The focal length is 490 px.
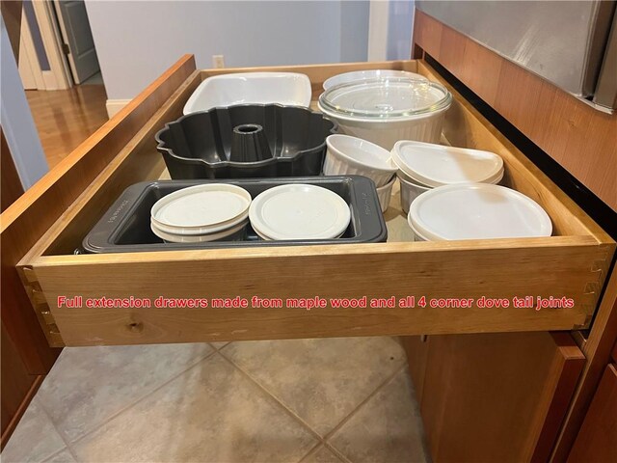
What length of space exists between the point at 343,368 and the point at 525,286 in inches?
35.0

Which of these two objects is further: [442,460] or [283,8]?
[283,8]

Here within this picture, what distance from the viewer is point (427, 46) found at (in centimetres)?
108

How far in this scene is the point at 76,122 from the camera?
2848mm

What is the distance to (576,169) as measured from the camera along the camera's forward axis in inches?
20.1

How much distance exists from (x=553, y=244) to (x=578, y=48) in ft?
0.61

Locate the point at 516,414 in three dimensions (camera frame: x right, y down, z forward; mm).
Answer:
(275, 242, 652)

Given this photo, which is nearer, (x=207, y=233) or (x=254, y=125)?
(x=207, y=233)

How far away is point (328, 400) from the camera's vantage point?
1.24m

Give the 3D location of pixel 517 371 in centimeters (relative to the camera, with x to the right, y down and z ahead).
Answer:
(27, 18, 64)

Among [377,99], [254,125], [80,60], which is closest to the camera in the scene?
[254,125]

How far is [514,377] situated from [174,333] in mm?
440

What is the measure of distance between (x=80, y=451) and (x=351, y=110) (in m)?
0.97

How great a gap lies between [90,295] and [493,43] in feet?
1.94

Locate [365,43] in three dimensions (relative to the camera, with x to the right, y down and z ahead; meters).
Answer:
(0.26, -0.86, 2.26)

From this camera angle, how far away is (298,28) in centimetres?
237

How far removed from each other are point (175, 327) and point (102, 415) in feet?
2.78

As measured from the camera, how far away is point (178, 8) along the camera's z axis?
232 centimetres

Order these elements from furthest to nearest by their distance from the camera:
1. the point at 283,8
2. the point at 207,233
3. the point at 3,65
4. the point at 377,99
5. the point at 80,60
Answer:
the point at 80,60, the point at 283,8, the point at 3,65, the point at 377,99, the point at 207,233

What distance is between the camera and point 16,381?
0.51 metres

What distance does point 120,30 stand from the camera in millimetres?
2373

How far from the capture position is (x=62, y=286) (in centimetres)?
50

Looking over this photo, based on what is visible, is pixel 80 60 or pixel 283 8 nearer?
pixel 283 8
